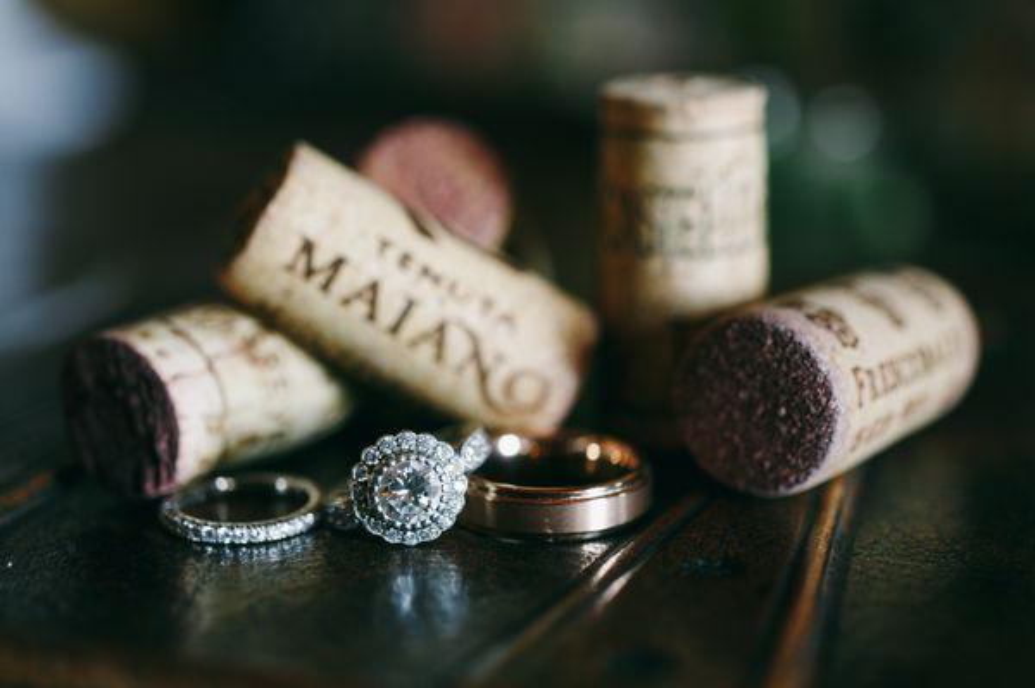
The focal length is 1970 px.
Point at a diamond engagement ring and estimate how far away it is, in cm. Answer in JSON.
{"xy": [407, 487], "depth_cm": 21.3}
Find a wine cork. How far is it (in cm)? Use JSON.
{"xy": [407, 300], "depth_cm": 23.7}
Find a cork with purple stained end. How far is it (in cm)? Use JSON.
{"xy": [823, 378], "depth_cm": 22.0}
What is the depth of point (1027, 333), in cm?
30.5
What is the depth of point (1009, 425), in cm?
25.7
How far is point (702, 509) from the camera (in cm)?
22.4
